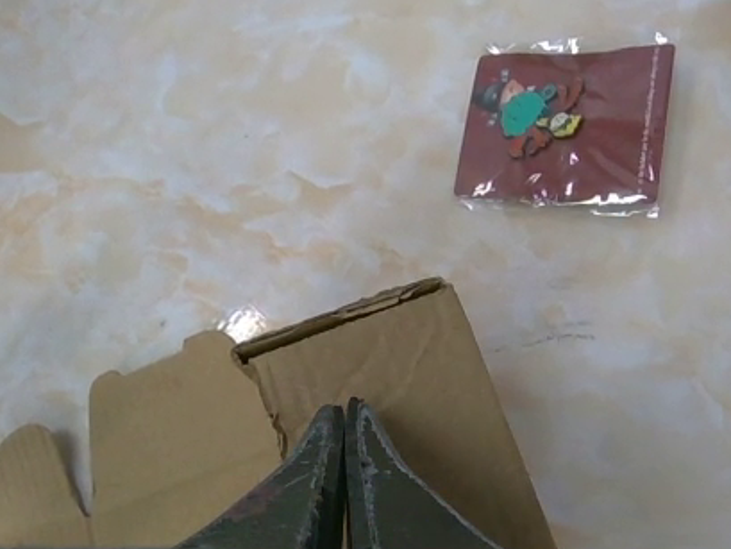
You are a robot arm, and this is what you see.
Prompt: For this image, determine the depth of the surface at [449, 381].
Response: about 14.6 cm

Prompt: In this picture, how far from the camera is the surface at [215, 154]?
Response: about 29.0 cm

Prompt: the surface at [297, 188] vs the surface at [658, 235], which is further away
Response: the surface at [297, 188]

Prompt: is the surface at [528, 58] further away than 20 cm from cam
Response: yes

Prompt: Camera-to-surface at [579, 317] range?
Response: about 23.7 cm

Prompt: What is the distance between the surface at [215, 154] and the surface at [449, 381], measured point to point?
Response: about 17.9 cm

Prompt: How far is the surface at [535, 369] from where the picture was taken?
Response: about 23.5 cm

